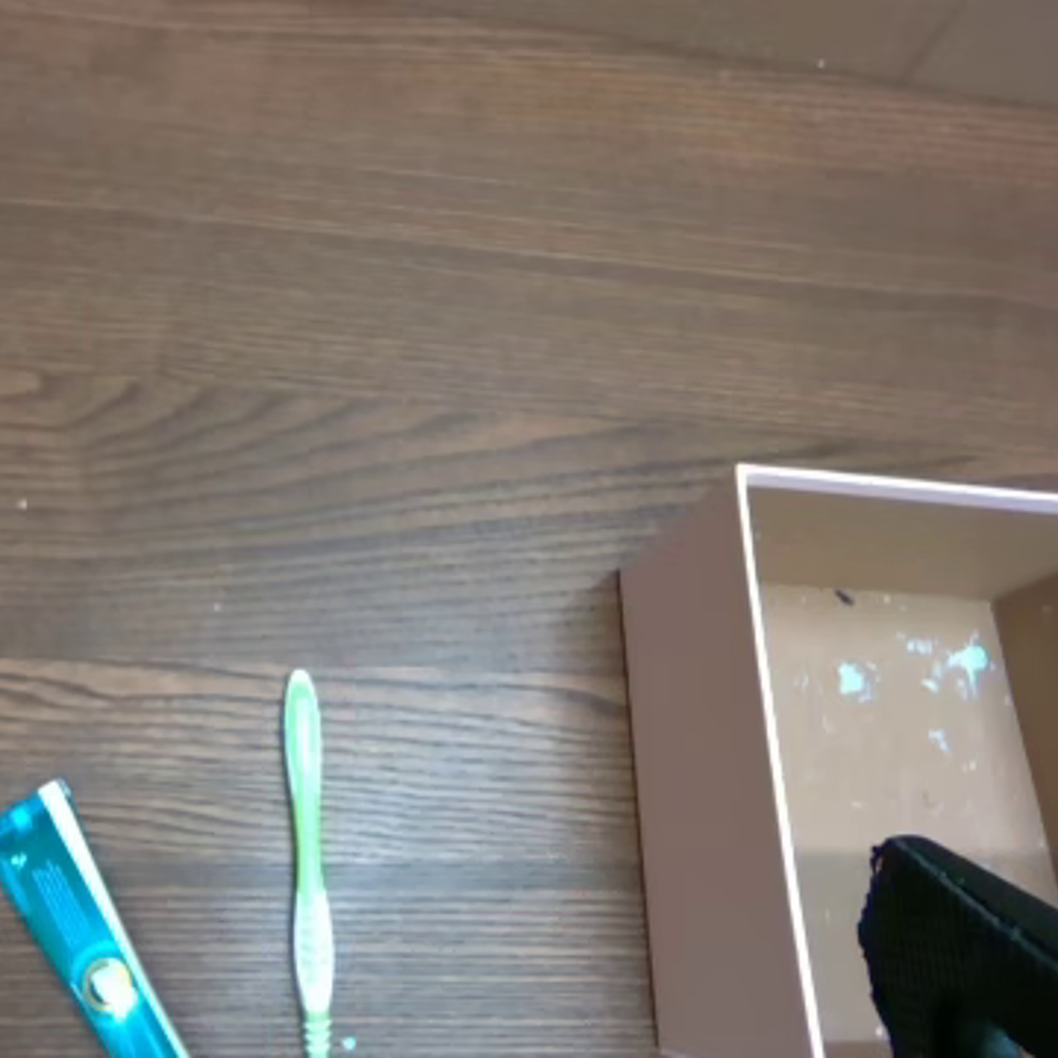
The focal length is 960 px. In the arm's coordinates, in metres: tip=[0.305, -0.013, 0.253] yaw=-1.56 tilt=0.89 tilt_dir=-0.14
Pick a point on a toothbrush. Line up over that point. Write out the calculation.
Toothbrush: pixel (315, 953)
Where the gripper would land: (255, 927)
Error right in the image ≈ 0.020 m
Error up in the image ≈ -0.008 m
Image right, in the arm's axes = (cos(yaw), sin(yaw)) = (cos(-1.56), sin(-1.56)) = (0.011, -1.000)
Image up, in the arm's axes = (-sin(yaw), cos(yaw)) = (1.000, 0.011)
Move = error right × image right + error up × image up = 0.020 × (0.011, -1.000) + (-0.008) × (1.000, 0.011) = (-0.008, -0.020) m
New position = tip + move = (0.305, -0.013) + (-0.008, -0.020) = (0.297, -0.033) m
Distance to move = √((-0.008)² + (-0.020)²) = 0.022 m
Lined up already (within 0.02 m)? 0.022 ≥ 0.02, so no
